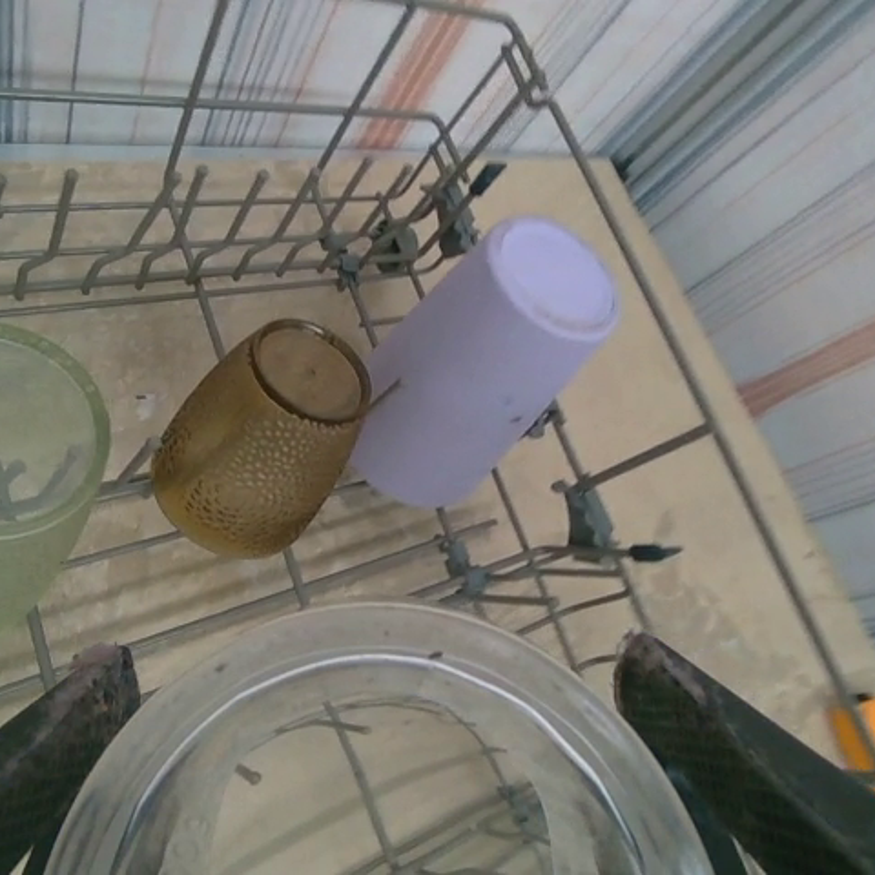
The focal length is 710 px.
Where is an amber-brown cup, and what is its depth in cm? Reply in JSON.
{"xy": [250, 460], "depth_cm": 25.5}
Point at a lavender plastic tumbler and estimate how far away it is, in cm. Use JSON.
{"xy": [480, 356], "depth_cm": 27.2}
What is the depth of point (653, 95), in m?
0.623
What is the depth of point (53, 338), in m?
0.353
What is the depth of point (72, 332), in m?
0.359
